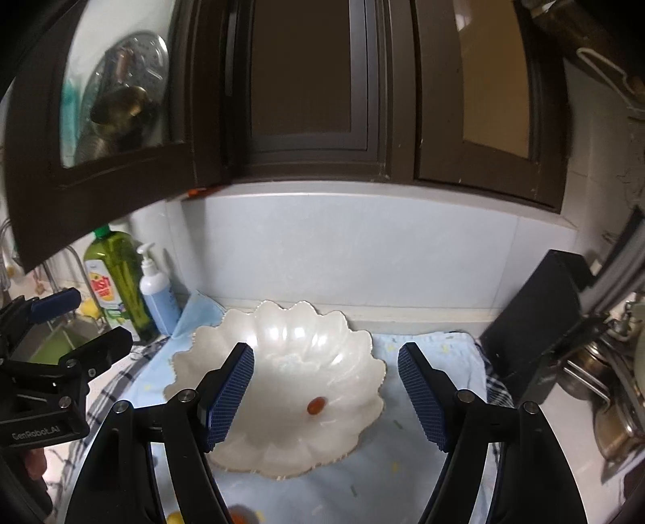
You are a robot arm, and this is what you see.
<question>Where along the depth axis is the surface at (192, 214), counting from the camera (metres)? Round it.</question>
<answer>Close to 0.36 metres.</answer>
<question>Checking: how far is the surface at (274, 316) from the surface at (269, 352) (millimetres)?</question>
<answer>It comes to 60 millimetres.</answer>
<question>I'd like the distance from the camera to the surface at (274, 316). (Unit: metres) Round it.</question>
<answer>It's about 0.40 metres away.</answer>
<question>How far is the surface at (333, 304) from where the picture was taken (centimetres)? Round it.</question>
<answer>About 42 centimetres.</answer>
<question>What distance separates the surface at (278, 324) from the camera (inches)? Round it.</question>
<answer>Roughly 16 inches from the viewpoint.</answer>
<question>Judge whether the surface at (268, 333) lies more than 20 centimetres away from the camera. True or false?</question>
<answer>True.</answer>
